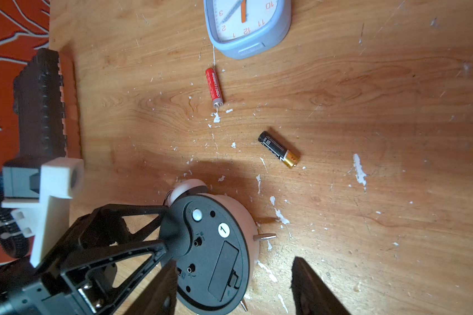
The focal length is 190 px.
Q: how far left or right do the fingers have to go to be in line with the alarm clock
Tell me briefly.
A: Roughly 11 mm right for the alarm clock.
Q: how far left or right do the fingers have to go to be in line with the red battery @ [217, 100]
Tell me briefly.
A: Roughly 27 mm left for the red battery @ [217, 100].
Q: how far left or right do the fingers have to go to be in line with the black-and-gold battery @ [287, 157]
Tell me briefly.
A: Roughly 52 mm right for the black-and-gold battery @ [287, 157].
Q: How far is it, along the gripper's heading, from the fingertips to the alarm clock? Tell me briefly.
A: Roughly 178 mm.
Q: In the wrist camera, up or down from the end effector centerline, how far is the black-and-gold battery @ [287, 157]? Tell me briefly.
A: Roughly 4 mm up.
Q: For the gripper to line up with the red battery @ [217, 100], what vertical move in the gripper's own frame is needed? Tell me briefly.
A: Go 48 mm up.
